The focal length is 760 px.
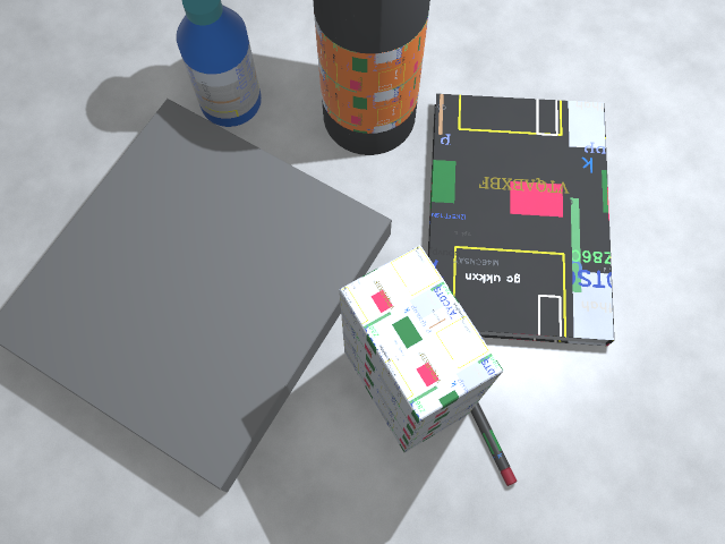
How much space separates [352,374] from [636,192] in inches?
12.08

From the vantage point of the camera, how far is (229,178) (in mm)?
658

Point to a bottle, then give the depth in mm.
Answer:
(219, 61), 622 mm

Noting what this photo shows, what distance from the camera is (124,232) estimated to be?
2.102ft

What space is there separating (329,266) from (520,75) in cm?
28.0

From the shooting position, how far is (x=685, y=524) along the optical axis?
596 mm

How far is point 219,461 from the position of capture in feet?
1.89

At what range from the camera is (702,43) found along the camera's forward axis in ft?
2.45

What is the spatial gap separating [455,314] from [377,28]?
212 millimetres

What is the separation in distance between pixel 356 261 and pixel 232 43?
0.21 meters

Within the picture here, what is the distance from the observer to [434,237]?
2.156ft

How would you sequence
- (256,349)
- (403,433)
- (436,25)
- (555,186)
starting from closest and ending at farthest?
(403,433)
(256,349)
(555,186)
(436,25)

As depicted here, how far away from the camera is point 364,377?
0.60m

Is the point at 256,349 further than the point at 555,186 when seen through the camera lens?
No

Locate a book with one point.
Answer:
[523,217]

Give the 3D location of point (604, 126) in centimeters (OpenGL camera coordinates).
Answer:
(22.0, 13.2, -69.4)

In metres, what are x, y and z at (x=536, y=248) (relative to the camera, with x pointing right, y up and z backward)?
(0.149, 0.020, -0.654)

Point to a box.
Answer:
(193, 290)

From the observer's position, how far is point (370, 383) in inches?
22.90
